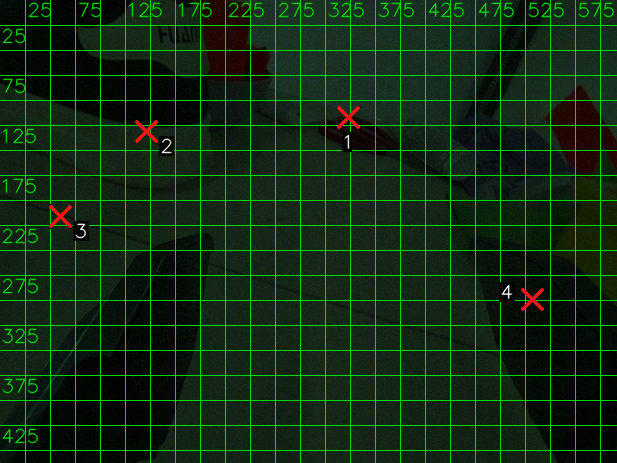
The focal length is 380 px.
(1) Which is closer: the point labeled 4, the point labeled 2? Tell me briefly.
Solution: The point labeled 4, by the look of it.
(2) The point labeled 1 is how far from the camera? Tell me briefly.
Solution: Approximately 519 millimeters.
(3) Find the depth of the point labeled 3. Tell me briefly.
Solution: About 217 millimeters.
